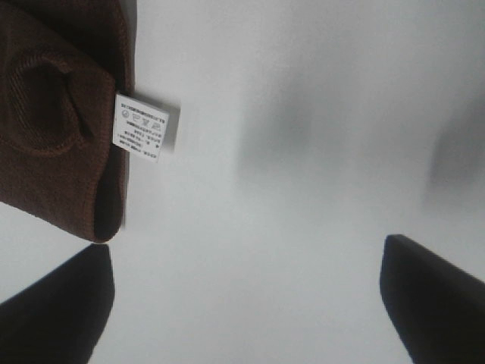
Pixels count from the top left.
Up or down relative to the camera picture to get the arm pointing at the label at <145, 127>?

Up.

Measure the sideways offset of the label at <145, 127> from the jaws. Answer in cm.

Left: 4.2 cm.

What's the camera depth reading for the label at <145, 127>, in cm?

16.7 cm.

